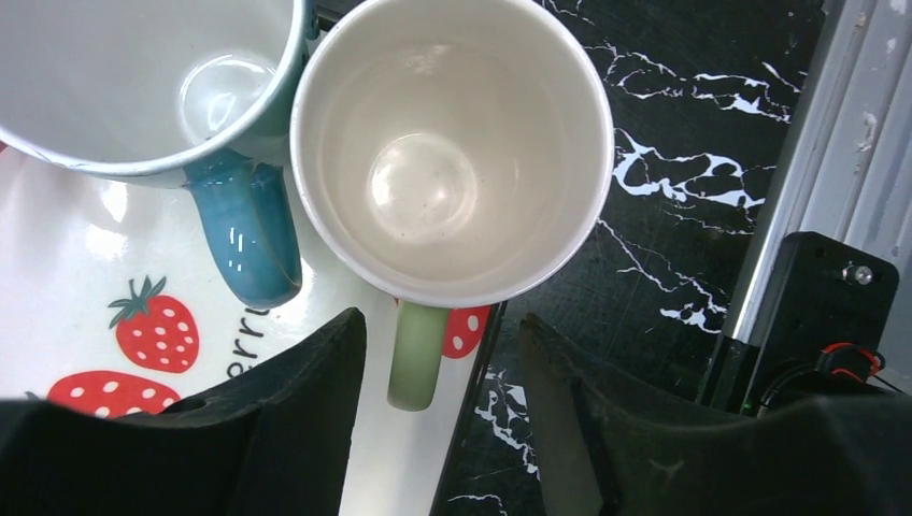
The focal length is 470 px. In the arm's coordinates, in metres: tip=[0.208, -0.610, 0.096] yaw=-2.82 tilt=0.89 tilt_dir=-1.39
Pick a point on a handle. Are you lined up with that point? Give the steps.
Handle: pixel (236, 185)
Spot straight below the gripper: (440, 317)
Gap right in the picture ≈ -0.057 m
Gap up in the picture ≈ 0.037 m
Picture right, in the arm's axes = (cos(yaw), sin(yaw)) = (cos(-2.82), sin(-2.82)) = (-0.949, -0.316)
Picture up, in the arm's axes = (-sin(yaw), cos(yaw)) = (0.316, -0.949)
Move = gap right × picture right + gap up × picture up = -0.057 × (-0.949, -0.316) + 0.037 × (0.316, -0.949) = (0.066, -0.017) m
Target = tip + move = (0.208, -0.610) + (0.066, -0.017) = (0.274, -0.627) m
Length of the move = √(0.066² + (-0.017)²) = 0.068 m
Lined up (within 0.02 m)? 0.068 ≥ 0.02, so no
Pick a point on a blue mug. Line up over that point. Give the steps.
Blue mug: pixel (150, 90)
Spot straight below the gripper: (440, 317)
Gap right in the picture ≈ -0.107 m
Gap up in the picture ≈ 0.083 m
Picture right, in the arm's axes = (cos(yaw), sin(yaw)) = (cos(-2.82), sin(-2.82)) = (-0.949, -0.316)
Picture up, in the arm's axes = (-sin(yaw), cos(yaw)) = (0.316, -0.949)
Move = gap right × picture right + gap up × picture up = -0.107 × (-0.949, -0.316) + 0.083 × (0.316, -0.949) = (0.128, -0.045) m
Target = tip + move = (0.208, -0.610) + (0.128, -0.045) = (0.336, -0.655) m
Length of the move = √(0.128² + (-0.045)²) = 0.136 m
Lined up to begin with (within 0.02 m)? 0.136 ≥ 0.02, so no
